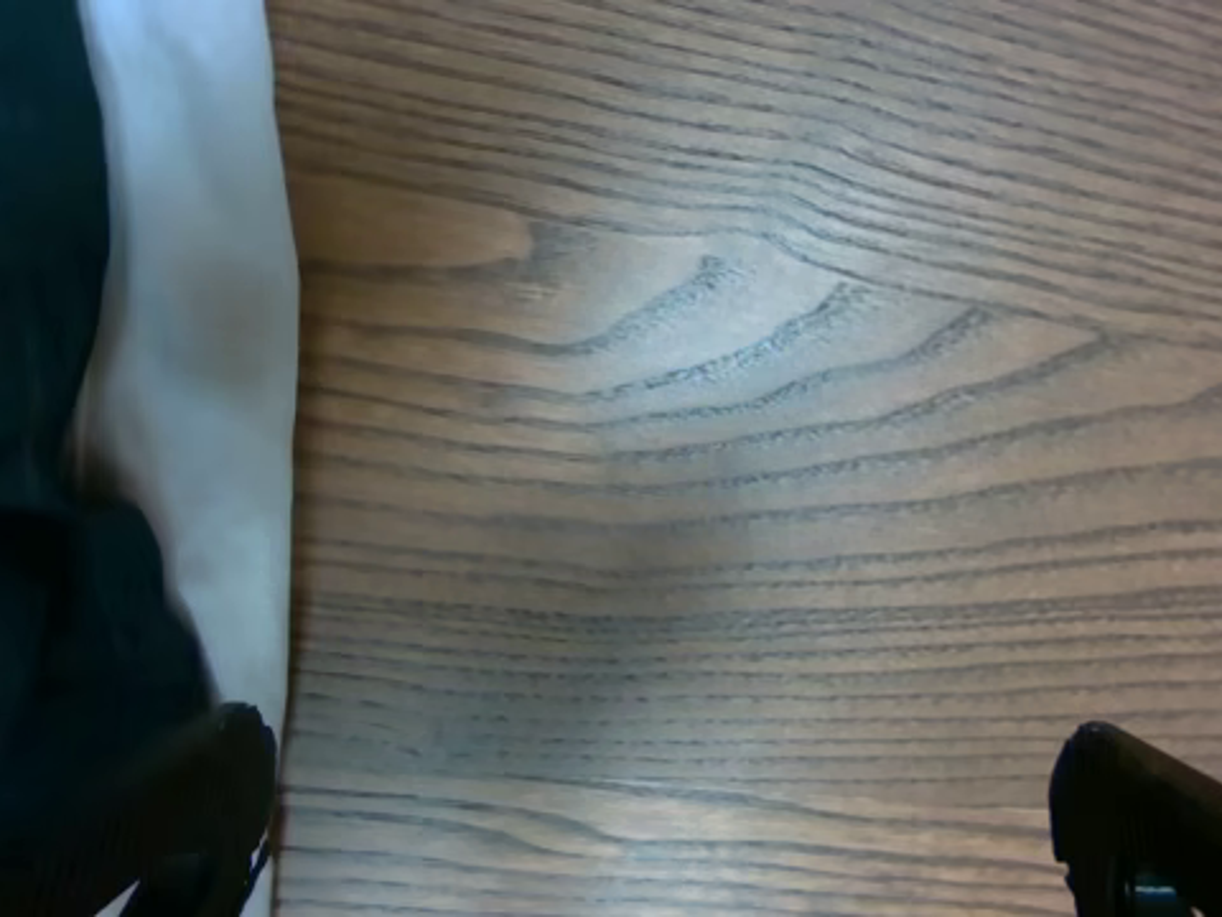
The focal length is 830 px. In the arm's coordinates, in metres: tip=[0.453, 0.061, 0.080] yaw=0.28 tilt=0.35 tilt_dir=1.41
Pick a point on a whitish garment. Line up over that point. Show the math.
Whitish garment: at (184, 424)
Going straight down, the gripper lands at: (603, 557)
Gap right in the image ≈ -0.074 m
Gap up in the image ≈ 0.032 m
Image right, in the arm's axes = (cos(yaw), sin(yaw)) = (cos(0.28), sin(0.28)) = (0.961, 0.276)
Image up, in the arm's axes = (-sin(yaw), cos(yaw)) = (-0.276, 0.961)
Move = gap right · image right + gap up · image up = -0.074 · (0.961, 0.276) + 0.032 · (-0.276, 0.961) = (-0.080, 0.010) m
New position = tip + move = (0.453, 0.061) + (-0.080, 0.010) = (0.373, 0.071) m
Length of the move = √((-0.080)² + 0.010²) = 0.081 m
Lined up already (within 0.02 m)? 0.081 ≥ 0.02, so no
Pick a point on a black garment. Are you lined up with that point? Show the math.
Black garment: at (24, 650)
Going straight down, the gripper lands at: (603, 557)
Gap right in the image ≈ -0.097 m
Gap up in the image ≈ -0.003 m
Image right, in the arm's axes = (cos(yaw), sin(yaw)) = (cos(0.28), sin(0.28)) = (0.961, 0.276)
Image up, in the arm's axes = (-sin(yaw), cos(yaw)) = (-0.276, 0.961)
Move = gap right · image right + gap up · image up = -0.097 · (0.961, 0.276) + (-0.003) · (-0.276, 0.961) = (-0.092, -0.030) m
New position = tip + move = (0.453, 0.061) + (-0.092, -0.030) = (0.361, 0.031) m
Length of the move = √((-0.092)² + (-0.030)²) = 0.097 m
Lined up (within 0.02 m)? 0.097 ≥ 0.02, so no
